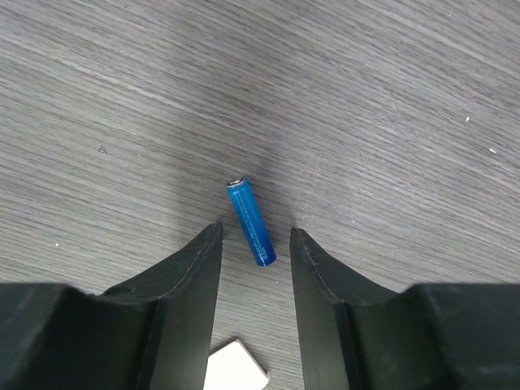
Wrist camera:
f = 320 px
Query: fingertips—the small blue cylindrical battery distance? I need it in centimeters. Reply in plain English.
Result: The gap from the gripper tips to the small blue cylindrical battery is around 0.8cm.
